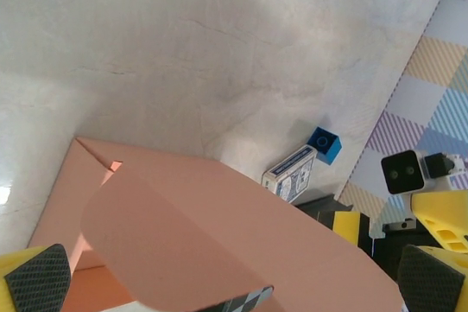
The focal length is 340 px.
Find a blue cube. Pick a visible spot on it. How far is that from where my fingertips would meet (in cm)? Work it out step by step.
Where the fingertips would meet: at (233, 264), depth ≈ 9.3 cm
Blue cube: at (326, 143), depth ≈ 44.9 cm
Ahead = object depth - fingertip depth = 44.9 - 9.3 = 35.6 cm
Right of the fingertips ≈ 12.6 cm
Down from the fingertips ≈ -2.6 cm
Straight-line distance = √(ahead² + right² + down²) = √(35.6² + 12.6² + (-2.6)²) = 37.9 cm
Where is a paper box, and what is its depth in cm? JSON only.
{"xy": [169, 232], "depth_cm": 14.2}
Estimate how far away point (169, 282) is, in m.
0.123
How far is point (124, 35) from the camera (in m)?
0.195
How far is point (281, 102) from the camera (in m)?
0.361
